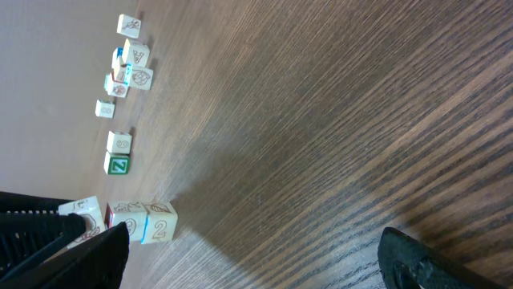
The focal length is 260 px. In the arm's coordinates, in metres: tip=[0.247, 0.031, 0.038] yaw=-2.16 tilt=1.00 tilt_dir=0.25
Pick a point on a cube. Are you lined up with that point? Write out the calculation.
Cube: pixel (163, 217)
Where the gripper would land, going straight down: (333, 226)
Gap right in the picture ≈ -0.180 m
Gap up in the picture ≈ -0.011 m (measured in the arm's xy plane; from this camera angle, the point appears above the landing spot)
Picture right, in the arm's axes = (cos(yaw), sin(yaw)) = (cos(-2.16), sin(-2.16)) = (-0.556, -0.831)
Picture up, in the arm's axes = (-sin(yaw), cos(yaw)) = (0.831, -0.556)
Move = gap right × picture right + gap up × picture up = -0.180 × (-0.556, -0.831) + (-0.011) × (0.831, -0.556) = (0.091, 0.156) m
New position = tip + move = (0.247, 0.031) + (0.091, 0.156) = (0.338, 0.187) m
Distance to move = √(0.091² + 0.156²) = 0.181 m
Lined up (within 0.02 m)? 0.181 ≥ 0.02, so no
